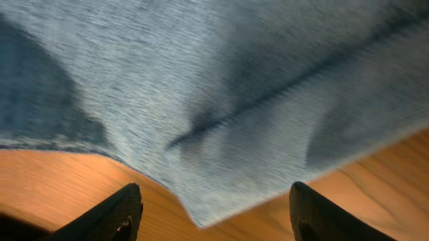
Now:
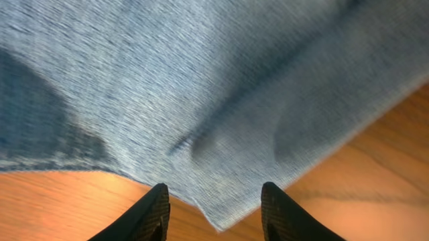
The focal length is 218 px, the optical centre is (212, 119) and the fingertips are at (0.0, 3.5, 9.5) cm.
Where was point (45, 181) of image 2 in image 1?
[44, 156]
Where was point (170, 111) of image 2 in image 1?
[172, 110]
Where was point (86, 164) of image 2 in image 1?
[84, 147]
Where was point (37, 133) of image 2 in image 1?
[42, 115]
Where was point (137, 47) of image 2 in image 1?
[147, 47]
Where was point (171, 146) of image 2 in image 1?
[168, 142]
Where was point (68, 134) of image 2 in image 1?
[71, 118]
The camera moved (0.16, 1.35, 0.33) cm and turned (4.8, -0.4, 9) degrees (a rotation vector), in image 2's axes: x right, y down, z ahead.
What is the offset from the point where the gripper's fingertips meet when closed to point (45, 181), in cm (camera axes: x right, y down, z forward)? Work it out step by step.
In image 1: (44, 156)
Lens distortion: small
With the camera's turn undone = (44, 156) rotated by (-4.8, 0.4, -9) degrees = (52, 201)
Disparity in y = 201 − 181 = 20 px
Pixels from centre = 201 − 119 = 82 px
Depth = (focal length × move down − pixels from centre × move ahead) ÷ disparity = (218 × 1.35 − 82 × 0.33) ÷ 20 = (294.3 − 27.06) ÷ 20 = 267.24 ÷ 20 = 13.4 cm
Right of the camera ≈ -10.4 cm
Down from the camera ≈ 3.9 cm
Offset = (right, down, depth) − fingertips = (-10.4, 3.9, 13.4) − (0.0, 3.5, 9.5) = (-10.4, 0.4, 3.9) cm
If I closed now, would that point be between the fingertips? no
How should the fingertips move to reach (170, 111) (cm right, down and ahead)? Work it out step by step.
In image 1: (172, 110)
Lens distortion: small
With the camera's turn undone = (172, 110) rotated by (-4.8, 0.4, -9) degrees = (174, 134)
Disparity in y = 134 − 111 = 23 px
Pixels from centre = 134 − 119 = 15 px
Depth = (focal length × move down − pixels from centre × move ahead) ÷ disparity = (218 × 1.35 − 15 × 0.33) ÷ 23 = (294.3 − 4.95) ÷ 23 = 289.35 ÷ 23 = 12.6 cm
Right of the camera = (x − centre x) × depth ÷ focal length = (170 − 212) × 12.6 ÷ 218 = -2.4 cm
Down from the camera = (y − centre y) × depth ÷ focal length = (111 − 119) × 12.6 ÷ 218 = -0.5 cm
Offset = (right, down, depth) − fingertips = (-2.4, -0.5, 12.6) − (0.0, 3.5, 9.5) = (-2.4, -4.0, 3.1) cm
If I closed now, would that point be between the fingertips? no
